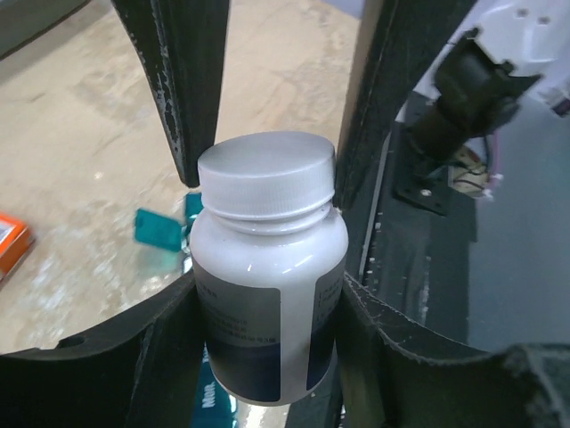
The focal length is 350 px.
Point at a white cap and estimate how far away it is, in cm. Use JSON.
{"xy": [264, 176], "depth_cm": 8.2}
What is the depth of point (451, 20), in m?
0.061
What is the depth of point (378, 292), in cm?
32.9
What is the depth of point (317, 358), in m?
0.119
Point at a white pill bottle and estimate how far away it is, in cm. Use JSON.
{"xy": [270, 238], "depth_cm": 9.1}
